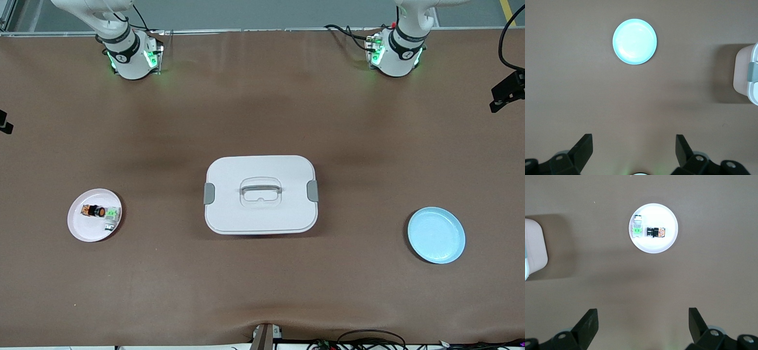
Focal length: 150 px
how far r the fingers from the pink plate at [662, 243]
(A) 97.1 centimeters
(B) 44.8 centimeters
Answer: B
What side-to-side motion aligns the claw with the orange switch at [657, 232]?
(A) 3.0 centimeters left
(B) 3.0 centimeters right
Answer: B
How far is it, along the gripper's heading, from the fingertips to the orange switch at [657, 232]?
(A) 42.4 centimeters
(B) 14.9 centimeters
(C) 8.8 centimeters
(D) 25.1 centimeters
Answer: A
